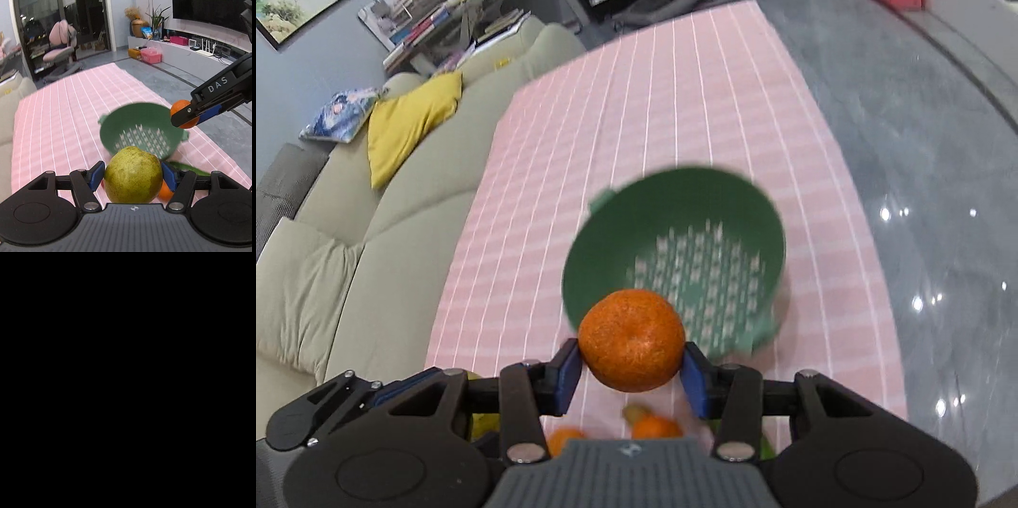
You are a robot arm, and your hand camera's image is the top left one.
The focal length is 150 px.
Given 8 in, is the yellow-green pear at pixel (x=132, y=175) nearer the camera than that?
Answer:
yes
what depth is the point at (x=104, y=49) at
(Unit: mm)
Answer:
I'd say 2956 mm.
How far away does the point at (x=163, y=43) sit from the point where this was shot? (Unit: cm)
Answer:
The point at (x=163, y=43) sits about 174.4 cm away.
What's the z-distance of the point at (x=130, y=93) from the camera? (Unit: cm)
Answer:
Around 59.6 cm.
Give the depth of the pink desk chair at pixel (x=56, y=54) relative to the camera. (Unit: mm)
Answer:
1623 mm or so.
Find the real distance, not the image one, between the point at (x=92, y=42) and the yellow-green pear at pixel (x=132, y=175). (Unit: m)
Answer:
About 4.144 m.
